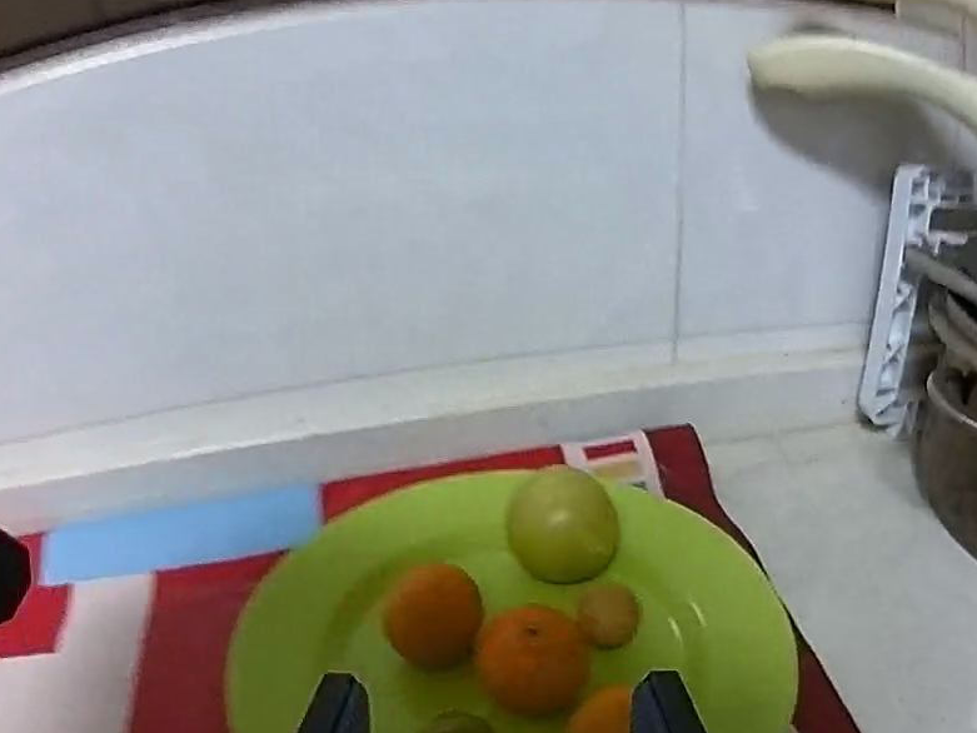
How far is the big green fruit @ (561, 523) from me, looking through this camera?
32.0 cm
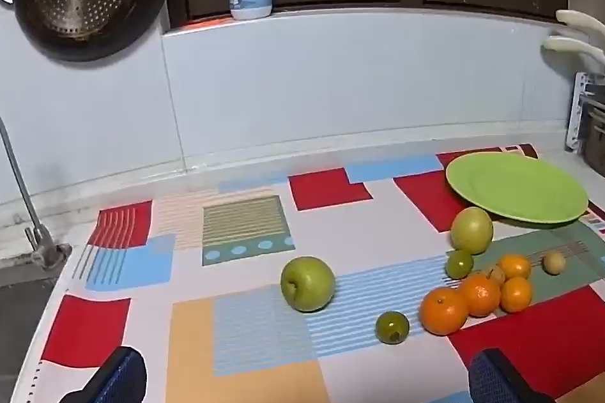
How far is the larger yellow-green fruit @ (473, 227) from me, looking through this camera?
39.1 cm
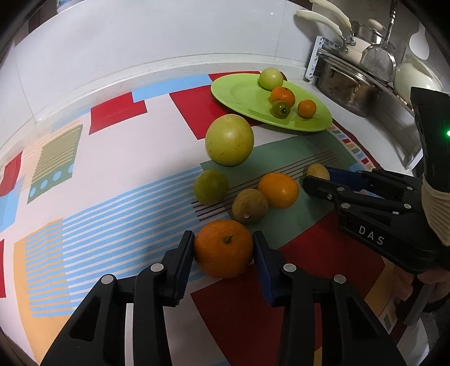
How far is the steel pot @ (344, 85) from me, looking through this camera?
29.6 cm
